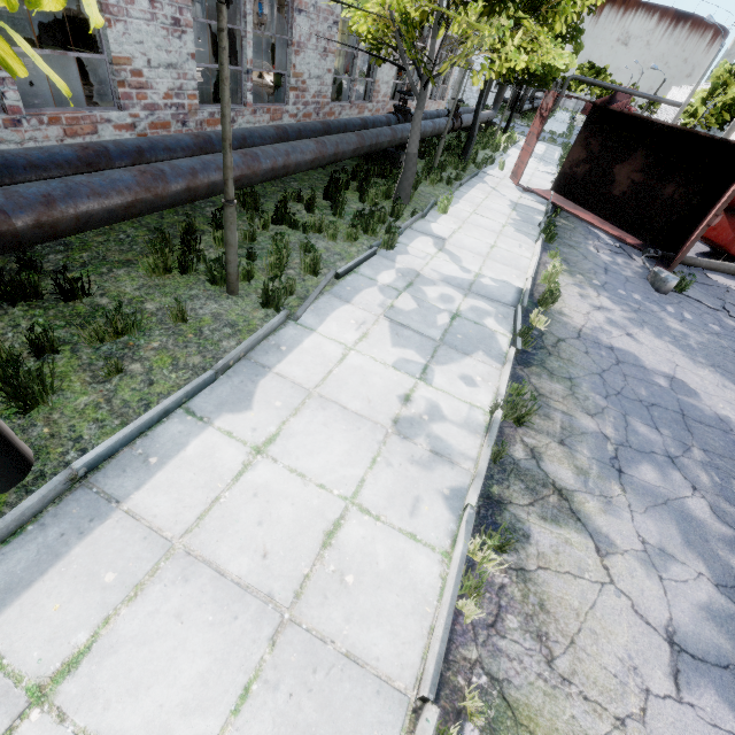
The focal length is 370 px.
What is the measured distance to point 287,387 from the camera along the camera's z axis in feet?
14.0

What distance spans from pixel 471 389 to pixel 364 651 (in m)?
3.21

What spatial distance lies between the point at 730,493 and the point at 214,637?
5.83m

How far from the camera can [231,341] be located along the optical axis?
4.64 meters

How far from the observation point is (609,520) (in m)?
3.82

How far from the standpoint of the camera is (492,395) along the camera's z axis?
4.91 meters

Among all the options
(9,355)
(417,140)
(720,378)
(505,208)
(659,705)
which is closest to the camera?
(659,705)

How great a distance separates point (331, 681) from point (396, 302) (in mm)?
4916

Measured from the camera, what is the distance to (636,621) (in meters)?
3.12

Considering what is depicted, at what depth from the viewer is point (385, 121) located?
1273cm

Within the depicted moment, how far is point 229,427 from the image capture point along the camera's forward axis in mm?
3699

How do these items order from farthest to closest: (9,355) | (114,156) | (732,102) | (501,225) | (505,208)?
(732,102) > (505,208) > (501,225) > (114,156) > (9,355)

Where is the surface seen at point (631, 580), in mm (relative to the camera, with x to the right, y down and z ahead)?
(2425, 1960, 3381)

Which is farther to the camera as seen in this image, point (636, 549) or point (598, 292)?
point (598, 292)

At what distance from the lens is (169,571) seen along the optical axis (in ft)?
8.83

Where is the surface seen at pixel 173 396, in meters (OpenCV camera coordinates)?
(-1.93, 0.29, 3.66)

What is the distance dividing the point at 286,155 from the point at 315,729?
804 cm

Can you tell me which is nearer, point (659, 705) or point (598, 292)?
point (659, 705)

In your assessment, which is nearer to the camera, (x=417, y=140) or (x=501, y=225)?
(x=417, y=140)

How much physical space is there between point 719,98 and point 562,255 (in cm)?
5537

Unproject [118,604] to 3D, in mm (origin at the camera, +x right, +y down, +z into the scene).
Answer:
(-1685, 1607, 2490)

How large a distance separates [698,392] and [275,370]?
6.79m

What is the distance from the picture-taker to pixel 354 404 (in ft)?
14.0
